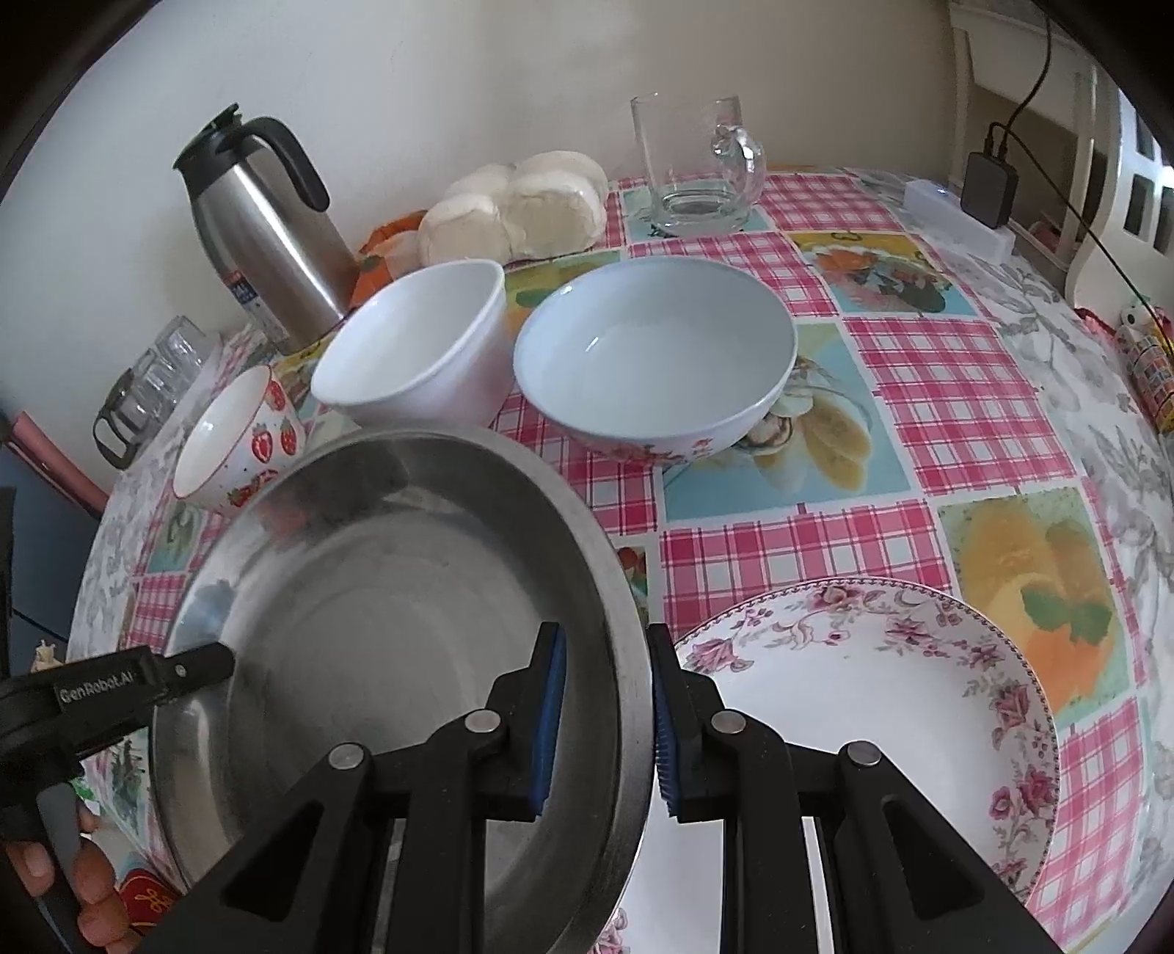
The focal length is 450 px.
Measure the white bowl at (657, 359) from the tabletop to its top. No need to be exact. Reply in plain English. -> I'd say 5 cm.
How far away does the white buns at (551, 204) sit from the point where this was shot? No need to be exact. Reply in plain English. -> The white buns at (551, 204) sits about 27 cm away.
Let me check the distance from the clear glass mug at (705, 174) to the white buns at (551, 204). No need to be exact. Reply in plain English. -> Somewhere around 11 cm.
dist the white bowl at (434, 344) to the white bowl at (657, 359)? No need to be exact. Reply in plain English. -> Just about 15 cm.
